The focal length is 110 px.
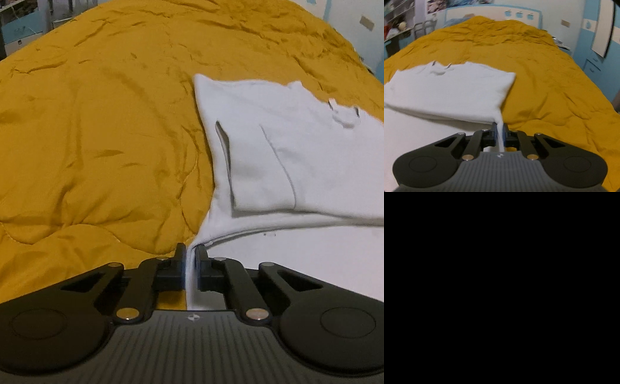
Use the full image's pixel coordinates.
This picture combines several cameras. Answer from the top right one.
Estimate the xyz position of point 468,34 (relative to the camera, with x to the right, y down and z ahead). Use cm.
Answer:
(-32.7, -65.8, 94.2)

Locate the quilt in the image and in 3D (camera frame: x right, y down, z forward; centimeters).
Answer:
(546, 83), at (13.7, -5.1, 31.0)

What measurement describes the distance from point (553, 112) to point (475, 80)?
0.633 feet

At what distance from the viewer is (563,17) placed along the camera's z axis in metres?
1.168

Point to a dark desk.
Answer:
(393, 45)

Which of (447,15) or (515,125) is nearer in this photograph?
(515,125)

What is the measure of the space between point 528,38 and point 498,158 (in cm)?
110.6

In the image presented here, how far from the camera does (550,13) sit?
1.178m

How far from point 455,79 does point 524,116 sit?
191 mm

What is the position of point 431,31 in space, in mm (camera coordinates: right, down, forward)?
(-1210, -1193, 1345)

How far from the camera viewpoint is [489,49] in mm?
535

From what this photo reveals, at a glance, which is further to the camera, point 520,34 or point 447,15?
point 447,15

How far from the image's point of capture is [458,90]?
0.223 metres

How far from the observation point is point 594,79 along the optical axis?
42.58 inches

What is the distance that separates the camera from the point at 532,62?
438mm

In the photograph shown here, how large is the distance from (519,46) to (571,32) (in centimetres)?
147.1

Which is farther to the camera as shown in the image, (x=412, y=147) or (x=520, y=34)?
(x=520, y=34)

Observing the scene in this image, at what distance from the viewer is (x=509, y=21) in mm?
1092

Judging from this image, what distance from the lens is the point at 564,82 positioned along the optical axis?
0.341 meters
